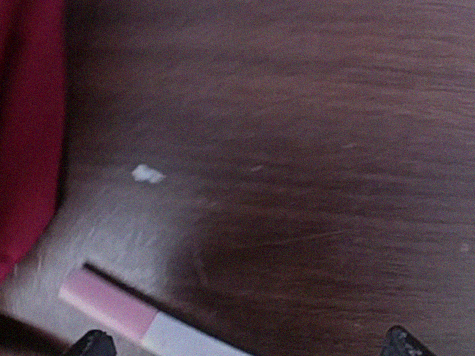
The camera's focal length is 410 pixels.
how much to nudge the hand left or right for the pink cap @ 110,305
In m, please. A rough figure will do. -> 0.04 m to the left
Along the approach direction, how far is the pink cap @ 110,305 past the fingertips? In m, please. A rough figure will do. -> 0.02 m
